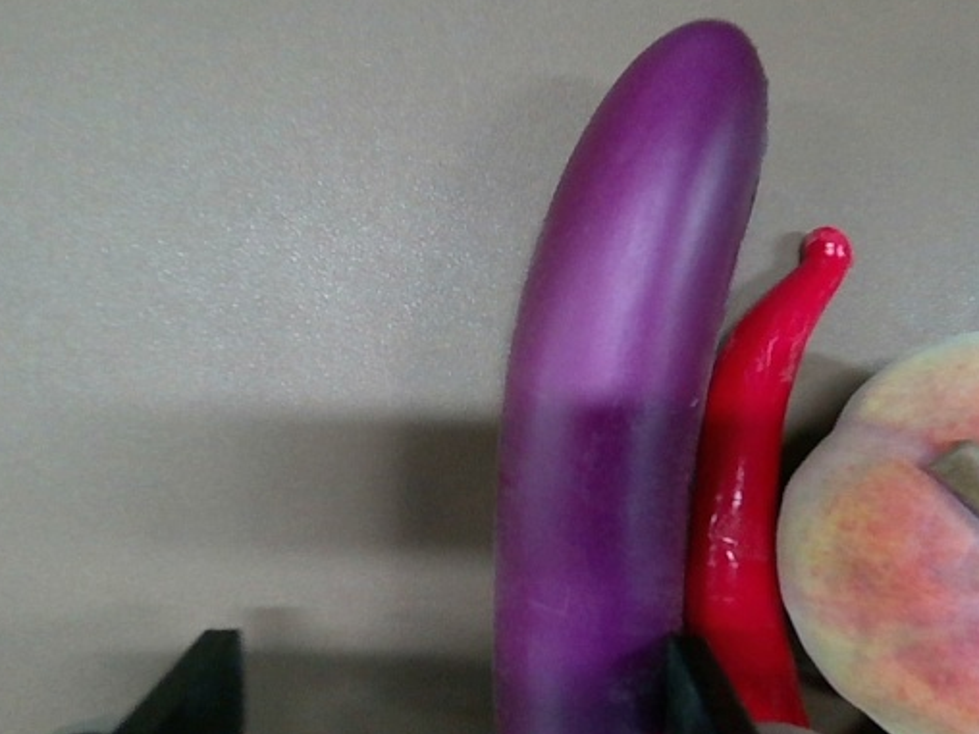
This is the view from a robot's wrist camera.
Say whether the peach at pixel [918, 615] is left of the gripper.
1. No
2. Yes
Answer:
1
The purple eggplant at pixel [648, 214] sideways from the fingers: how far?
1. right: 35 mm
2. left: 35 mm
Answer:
1
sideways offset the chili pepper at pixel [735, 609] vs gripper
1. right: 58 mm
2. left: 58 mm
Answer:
1
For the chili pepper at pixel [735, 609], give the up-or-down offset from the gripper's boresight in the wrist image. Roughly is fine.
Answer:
Up: 14 mm
